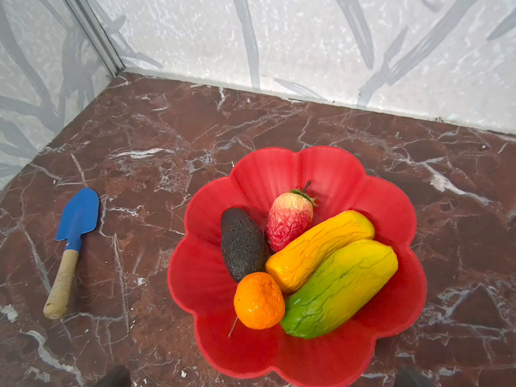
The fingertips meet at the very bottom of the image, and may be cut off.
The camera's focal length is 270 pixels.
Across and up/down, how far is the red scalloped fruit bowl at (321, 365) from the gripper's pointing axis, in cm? Right by 5.4 cm, then down by 11.4 cm
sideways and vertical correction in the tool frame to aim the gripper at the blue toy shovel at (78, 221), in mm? Left by 269 mm, then down by 90 mm
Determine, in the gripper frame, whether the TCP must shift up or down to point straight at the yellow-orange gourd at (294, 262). Down
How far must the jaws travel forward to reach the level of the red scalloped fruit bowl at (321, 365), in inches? 3.6 in
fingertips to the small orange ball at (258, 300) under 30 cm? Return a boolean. True
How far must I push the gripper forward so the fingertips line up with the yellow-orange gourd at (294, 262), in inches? 6.5 in
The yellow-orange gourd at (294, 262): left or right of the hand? Right
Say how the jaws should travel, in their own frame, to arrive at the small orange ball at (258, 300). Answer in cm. Right by 0.1 cm, then down by 7.6 cm, then forward by 12.3 cm
